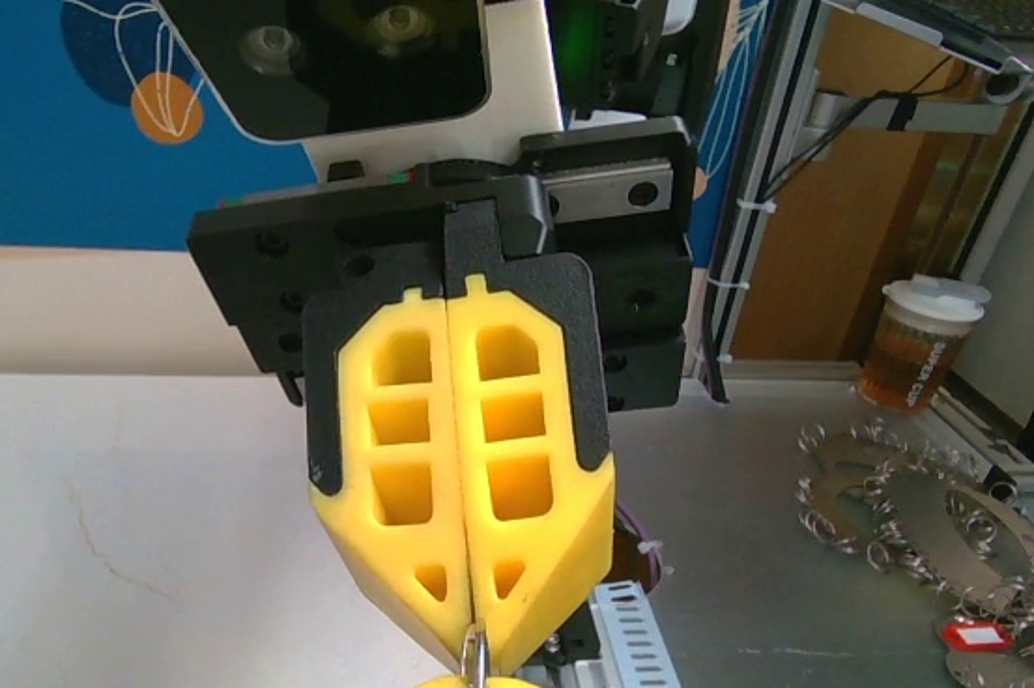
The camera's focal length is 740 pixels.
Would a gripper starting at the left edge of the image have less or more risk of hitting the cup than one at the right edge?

less

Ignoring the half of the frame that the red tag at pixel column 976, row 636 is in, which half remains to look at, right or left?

left

